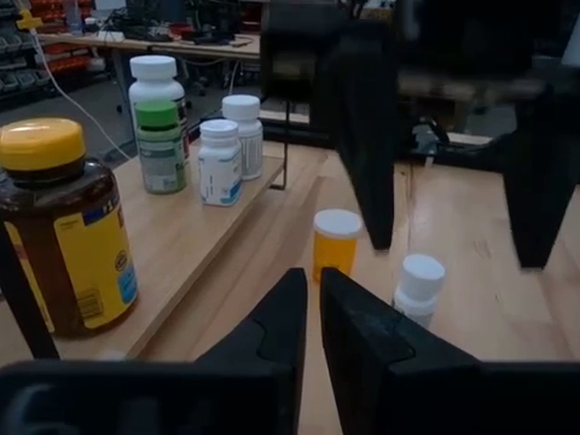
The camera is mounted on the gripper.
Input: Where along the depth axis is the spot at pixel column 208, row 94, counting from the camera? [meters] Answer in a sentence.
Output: Looking through the camera, the spot at pixel column 208, row 94 is about 3.685 m away.
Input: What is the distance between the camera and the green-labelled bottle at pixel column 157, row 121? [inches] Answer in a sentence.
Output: The z-distance from the camera to the green-labelled bottle at pixel column 157, row 121 is 15.9 in.
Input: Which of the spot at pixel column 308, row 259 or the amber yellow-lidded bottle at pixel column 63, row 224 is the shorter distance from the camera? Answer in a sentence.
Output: The nearer to the camera, of the spot at pixel column 308, row 259 and the amber yellow-lidded bottle at pixel column 63, row 224, is the amber yellow-lidded bottle at pixel column 63, row 224.
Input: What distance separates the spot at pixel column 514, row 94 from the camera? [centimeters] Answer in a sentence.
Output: In camera coordinates, the spot at pixel column 514, row 94 has a depth of 17.8 cm.
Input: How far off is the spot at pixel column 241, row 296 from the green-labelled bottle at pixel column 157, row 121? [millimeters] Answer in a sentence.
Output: The real-world distance between the green-labelled bottle at pixel column 157, row 121 and the spot at pixel column 241, row 296 is approximately 200 mm.
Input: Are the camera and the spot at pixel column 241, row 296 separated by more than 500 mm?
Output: no
